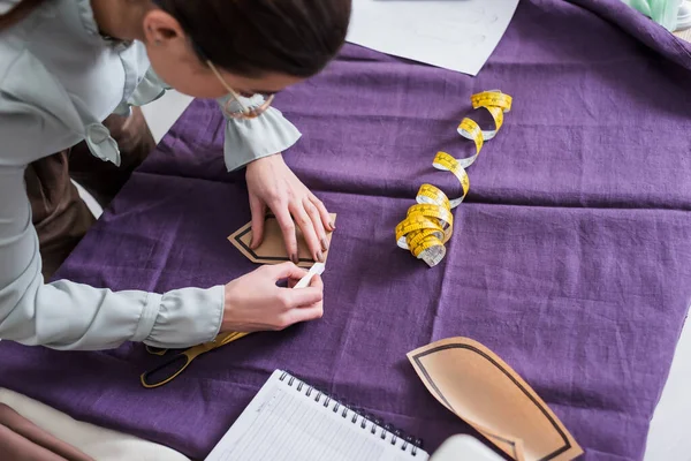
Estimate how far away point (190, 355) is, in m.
0.833
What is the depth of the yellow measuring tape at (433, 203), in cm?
92.2
